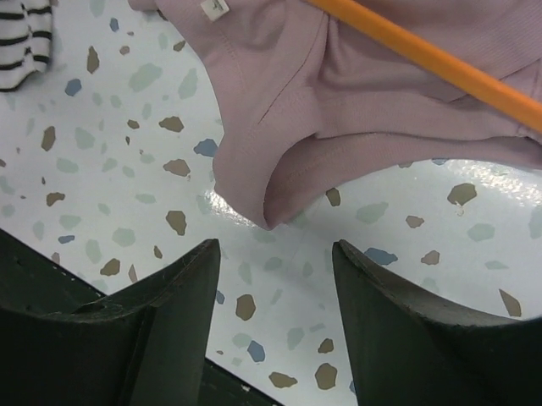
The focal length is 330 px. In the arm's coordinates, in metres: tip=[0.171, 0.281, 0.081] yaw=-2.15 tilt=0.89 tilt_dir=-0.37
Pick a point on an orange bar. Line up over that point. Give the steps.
Orange bar: pixel (432, 59)
Where the gripper would land: (303, 234)
Error right in the image ≈ 0.073 m
Error up in the image ≈ 0.095 m
Image right, in the arm's axes = (cos(yaw), sin(yaw)) = (cos(-2.15), sin(-2.15)) = (-0.547, -0.837)
Image up, in the arm's axes = (-sin(yaw), cos(yaw)) = (0.837, -0.547)
Move = error right · image right + error up · image up = 0.073 · (-0.547, -0.837) + 0.095 · (0.837, -0.547) = (0.040, -0.113) m
New position = tip + move = (0.171, 0.281) + (0.040, -0.113) = (0.211, 0.168) m
Distance to move = √(0.040² + (-0.113)²) = 0.120 m
Lined up before the move (within 0.02 m)? 0.120 ≥ 0.02, so no
